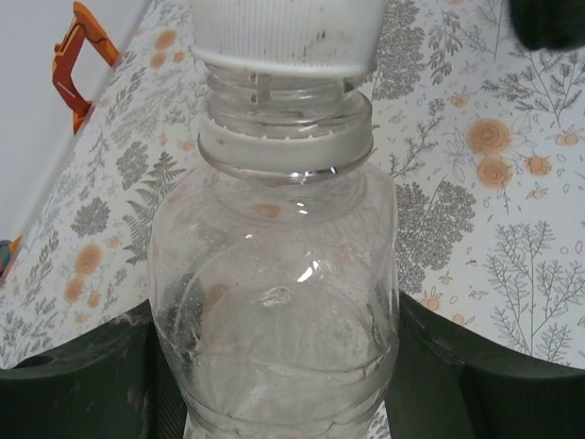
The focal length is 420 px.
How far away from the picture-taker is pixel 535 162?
39.6cm

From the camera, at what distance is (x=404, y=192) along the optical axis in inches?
16.72

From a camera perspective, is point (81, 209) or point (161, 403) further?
point (81, 209)

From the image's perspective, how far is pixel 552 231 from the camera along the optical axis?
367 mm

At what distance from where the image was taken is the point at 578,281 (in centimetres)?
34.6

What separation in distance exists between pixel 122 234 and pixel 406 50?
0.411 meters

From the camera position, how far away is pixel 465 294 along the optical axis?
36.9 centimetres

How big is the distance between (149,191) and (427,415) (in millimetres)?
498

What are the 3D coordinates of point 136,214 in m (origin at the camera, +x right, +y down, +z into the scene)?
(-0.199, -0.007, 0.526)

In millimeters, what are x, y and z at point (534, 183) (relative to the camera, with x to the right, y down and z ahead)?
(223, -33, 388)

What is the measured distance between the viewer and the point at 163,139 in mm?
563

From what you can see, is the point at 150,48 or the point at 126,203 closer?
the point at 126,203

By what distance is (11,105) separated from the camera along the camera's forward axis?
0.570m

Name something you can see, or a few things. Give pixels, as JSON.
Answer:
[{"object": "clear bottle", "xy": [274, 296]}]

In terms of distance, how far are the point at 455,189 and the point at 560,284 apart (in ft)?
0.397

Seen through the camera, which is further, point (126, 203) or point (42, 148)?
point (42, 148)

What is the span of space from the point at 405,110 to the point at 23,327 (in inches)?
21.04

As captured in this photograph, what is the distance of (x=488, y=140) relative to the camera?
0.418 metres
